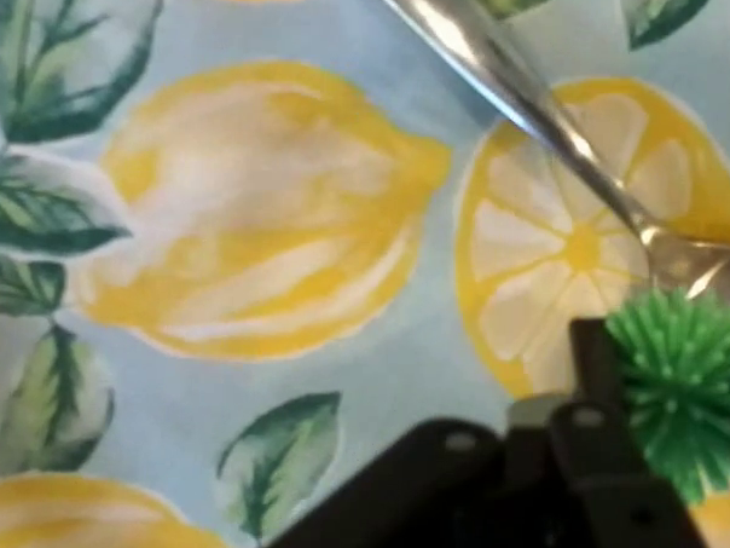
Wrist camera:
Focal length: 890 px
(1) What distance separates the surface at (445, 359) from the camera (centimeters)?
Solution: ~21.2 cm.
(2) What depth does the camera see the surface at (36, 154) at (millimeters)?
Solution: ~212 mm.
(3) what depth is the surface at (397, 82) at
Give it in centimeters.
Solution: ~20.2 cm.
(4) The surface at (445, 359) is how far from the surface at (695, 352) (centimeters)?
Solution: ~7.4 cm.
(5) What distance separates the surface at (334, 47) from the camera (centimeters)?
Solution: ~20.2 cm.
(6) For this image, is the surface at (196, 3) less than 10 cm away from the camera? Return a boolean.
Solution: False
